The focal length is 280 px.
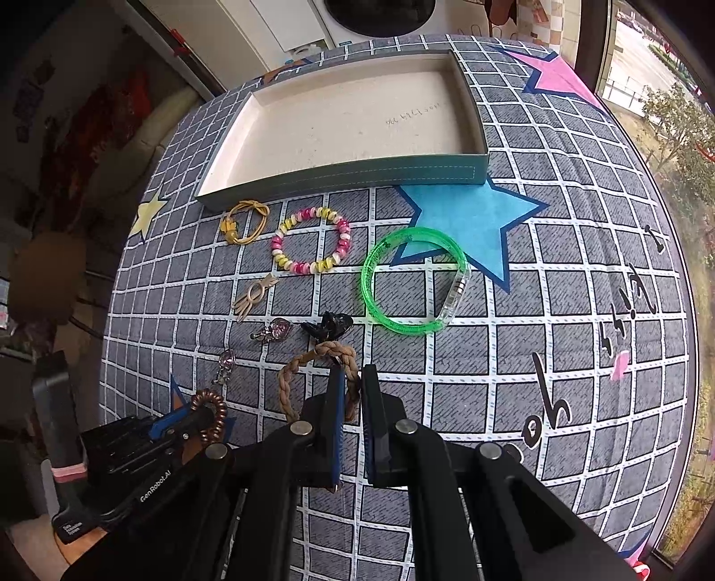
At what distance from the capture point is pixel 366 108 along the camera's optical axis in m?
0.249

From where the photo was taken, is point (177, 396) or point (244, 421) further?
point (177, 396)

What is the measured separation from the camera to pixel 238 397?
0.702 ft

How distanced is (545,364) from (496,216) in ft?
0.377

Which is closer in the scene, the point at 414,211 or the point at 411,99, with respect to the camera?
the point at 414,211

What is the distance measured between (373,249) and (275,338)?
0.101m

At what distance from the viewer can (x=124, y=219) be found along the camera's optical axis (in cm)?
115.4

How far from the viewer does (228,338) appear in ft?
0.753

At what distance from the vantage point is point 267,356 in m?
0.213

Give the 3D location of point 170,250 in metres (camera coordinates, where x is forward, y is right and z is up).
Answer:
(0.299, -0.233, 0.072)

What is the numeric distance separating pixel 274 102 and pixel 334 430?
430 millimetres

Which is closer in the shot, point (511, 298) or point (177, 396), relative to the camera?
point (511, 298)

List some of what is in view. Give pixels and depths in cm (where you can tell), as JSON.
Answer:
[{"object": "green bangle", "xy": [411, 279]}, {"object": "yellow cord bracelet", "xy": [244, 221]}, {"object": "green-sided box", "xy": [340, 172], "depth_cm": 20.5}, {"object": "checked grey tablecloth", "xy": [536, 358], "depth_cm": 15.2}, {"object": "beige clip", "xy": [255, 295], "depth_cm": 22.9}, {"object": "brown braided bracelet", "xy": [309, 362]}]

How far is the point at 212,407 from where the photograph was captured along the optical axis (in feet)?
0.718

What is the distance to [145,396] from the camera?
257 millimetres

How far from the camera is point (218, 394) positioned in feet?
0.709

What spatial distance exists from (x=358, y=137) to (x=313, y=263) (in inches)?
5.64

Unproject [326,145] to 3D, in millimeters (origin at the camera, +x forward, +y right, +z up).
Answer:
(249, -24, 164)
